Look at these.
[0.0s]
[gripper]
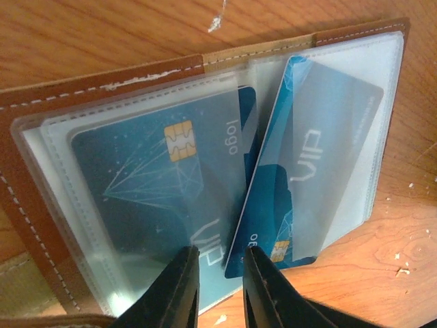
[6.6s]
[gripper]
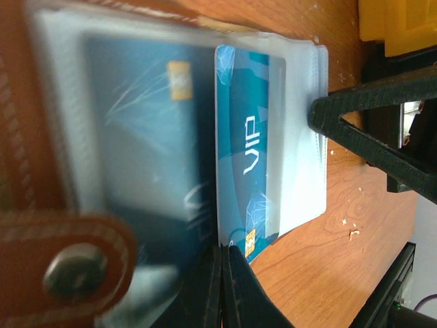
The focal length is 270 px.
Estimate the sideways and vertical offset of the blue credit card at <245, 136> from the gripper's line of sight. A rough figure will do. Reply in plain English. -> 1 centimeter to the right and 4 centimeters up in the gripper frame.
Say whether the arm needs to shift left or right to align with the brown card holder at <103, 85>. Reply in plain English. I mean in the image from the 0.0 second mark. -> Should be left.
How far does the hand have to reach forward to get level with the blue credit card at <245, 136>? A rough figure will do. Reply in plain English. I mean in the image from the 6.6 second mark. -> Close to 3 centimeters.
